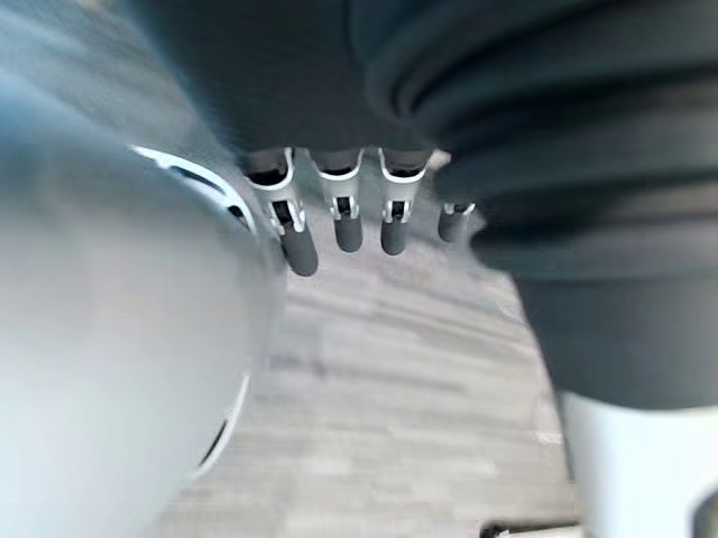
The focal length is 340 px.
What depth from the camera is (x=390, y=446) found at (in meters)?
0.715

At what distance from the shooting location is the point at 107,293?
84 millimetres

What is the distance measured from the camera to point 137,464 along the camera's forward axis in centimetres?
9.7

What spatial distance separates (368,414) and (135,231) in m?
0.654

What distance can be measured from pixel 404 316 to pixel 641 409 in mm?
650

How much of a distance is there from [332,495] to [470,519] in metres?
0.409

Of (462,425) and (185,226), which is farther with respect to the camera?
(462,425)

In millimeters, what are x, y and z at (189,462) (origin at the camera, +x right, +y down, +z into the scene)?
(-61, 62, 116)

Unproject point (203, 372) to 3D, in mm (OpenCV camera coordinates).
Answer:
(-53, 30, 108)

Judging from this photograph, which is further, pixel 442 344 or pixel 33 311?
pixel 442 344

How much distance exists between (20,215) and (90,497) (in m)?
0.070

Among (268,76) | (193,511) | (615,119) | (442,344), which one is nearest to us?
(615,119)

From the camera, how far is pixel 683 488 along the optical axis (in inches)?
2.39

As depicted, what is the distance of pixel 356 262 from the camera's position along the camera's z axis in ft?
2.117

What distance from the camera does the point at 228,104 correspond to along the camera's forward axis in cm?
7.6

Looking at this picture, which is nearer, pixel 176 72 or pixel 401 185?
pixel 176 72

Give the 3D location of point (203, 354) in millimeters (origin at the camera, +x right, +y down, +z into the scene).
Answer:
(-52, 24, 108)

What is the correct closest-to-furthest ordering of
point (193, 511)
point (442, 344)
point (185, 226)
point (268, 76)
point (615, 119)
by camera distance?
point (615, 119), point (268, 76), point (185, 226), point (193, 511), point (442, 344)

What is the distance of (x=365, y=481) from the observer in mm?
696

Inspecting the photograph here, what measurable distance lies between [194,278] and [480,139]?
0.297ft

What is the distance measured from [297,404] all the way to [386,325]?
222 mm

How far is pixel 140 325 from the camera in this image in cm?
8.9

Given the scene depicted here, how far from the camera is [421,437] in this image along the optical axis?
2.474 ft
